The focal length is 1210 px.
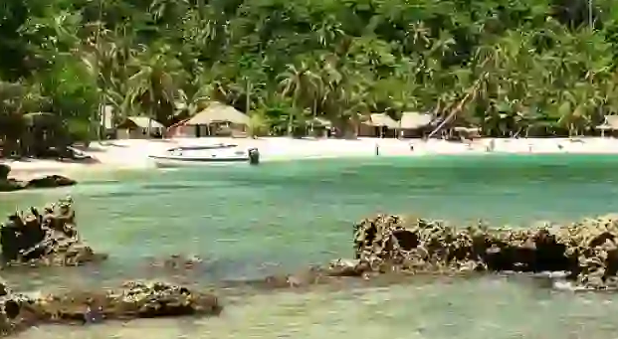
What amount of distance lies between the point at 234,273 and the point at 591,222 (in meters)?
5.55

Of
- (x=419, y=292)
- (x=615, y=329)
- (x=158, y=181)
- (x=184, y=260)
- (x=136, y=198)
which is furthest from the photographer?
(x=158, y=181)

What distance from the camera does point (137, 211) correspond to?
1315 inches

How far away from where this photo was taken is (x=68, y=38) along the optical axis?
70.8 m

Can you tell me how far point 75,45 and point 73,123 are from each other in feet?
64.7

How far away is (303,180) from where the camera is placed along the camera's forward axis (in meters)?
52.9

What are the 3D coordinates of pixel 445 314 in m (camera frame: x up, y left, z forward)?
(-1.76, -1.65, 14.62)

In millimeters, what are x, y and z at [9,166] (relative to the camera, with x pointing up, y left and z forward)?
(110, 12131, 49546)

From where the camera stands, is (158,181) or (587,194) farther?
(158,181)

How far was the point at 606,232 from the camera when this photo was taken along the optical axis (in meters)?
17.0

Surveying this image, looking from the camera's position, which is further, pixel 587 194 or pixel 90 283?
pixel 587 194

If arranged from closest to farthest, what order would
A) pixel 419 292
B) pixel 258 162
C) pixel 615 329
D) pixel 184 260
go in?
pixel 615 329
pixel 419 292
pixel 184 260
pixel 258 162

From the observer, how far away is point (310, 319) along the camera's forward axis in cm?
1416

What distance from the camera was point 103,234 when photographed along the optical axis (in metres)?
25.8

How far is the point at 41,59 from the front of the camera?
148ft

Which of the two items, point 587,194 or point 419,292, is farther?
point 587,194

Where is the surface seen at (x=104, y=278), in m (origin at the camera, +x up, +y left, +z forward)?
(-1.63, 3.03, 18.08)

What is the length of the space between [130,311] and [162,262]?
6352mm

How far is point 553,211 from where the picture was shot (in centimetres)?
3393

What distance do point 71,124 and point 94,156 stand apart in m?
4.58

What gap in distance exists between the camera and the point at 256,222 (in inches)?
1168

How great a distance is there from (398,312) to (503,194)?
94.1 ft

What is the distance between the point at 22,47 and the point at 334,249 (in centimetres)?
2154
